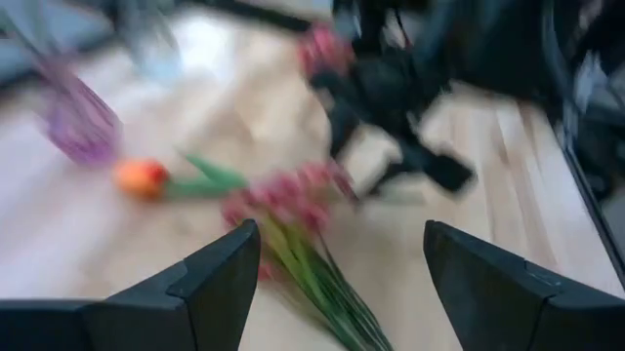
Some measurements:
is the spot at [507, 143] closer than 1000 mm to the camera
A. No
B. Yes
B.
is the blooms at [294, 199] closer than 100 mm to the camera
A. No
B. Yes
A.
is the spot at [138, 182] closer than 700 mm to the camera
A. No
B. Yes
B.
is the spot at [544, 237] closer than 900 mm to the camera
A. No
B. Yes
B.
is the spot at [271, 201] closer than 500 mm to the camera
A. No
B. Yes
B.
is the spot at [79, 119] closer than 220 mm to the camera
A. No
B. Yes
A.
